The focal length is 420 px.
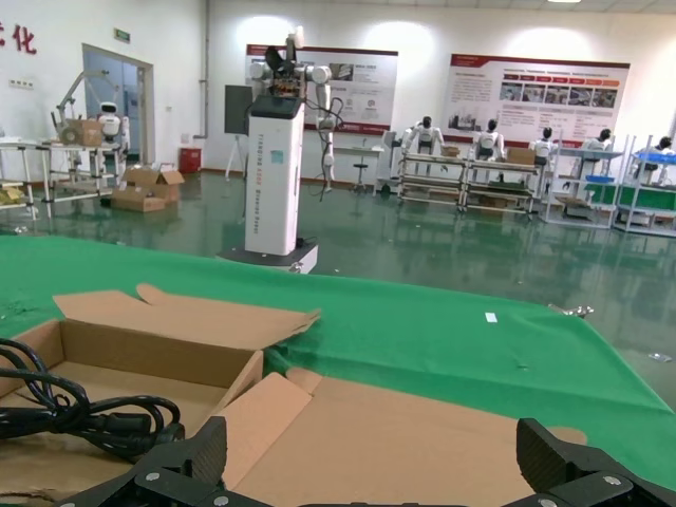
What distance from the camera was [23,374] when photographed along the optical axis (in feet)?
1.150

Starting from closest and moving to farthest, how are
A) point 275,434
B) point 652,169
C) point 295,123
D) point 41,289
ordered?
point 275,434 < point 41,289 < point 295,123 < point 652,169

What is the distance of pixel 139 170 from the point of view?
4.877 meters

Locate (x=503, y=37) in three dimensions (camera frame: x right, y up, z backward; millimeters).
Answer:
(2325, 3120, -5848)

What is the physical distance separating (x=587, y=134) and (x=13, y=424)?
7.065 meters

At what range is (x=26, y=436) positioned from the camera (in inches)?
14.28

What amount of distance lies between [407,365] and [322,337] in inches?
5.02

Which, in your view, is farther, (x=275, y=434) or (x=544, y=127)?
(x=544, y=127)

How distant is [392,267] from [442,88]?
3896mm

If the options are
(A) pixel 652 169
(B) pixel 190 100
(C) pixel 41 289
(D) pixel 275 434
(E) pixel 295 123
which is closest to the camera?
(D) pixel 275 434

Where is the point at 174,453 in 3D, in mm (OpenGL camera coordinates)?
(-49, -58, -120)

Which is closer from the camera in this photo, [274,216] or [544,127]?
[274,216]

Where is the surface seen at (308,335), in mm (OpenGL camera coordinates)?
(-45, -114, -596)

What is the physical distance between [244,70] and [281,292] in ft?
22.075

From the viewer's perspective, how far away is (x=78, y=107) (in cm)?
522.1

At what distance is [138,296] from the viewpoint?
678 millimetres

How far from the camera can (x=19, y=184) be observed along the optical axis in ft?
13.337

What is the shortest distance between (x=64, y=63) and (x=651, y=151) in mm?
7473

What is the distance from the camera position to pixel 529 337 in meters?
0.635

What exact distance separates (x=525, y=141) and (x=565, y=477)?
22.329 feet

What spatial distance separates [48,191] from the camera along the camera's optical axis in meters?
4.448

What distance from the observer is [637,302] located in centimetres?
311.3
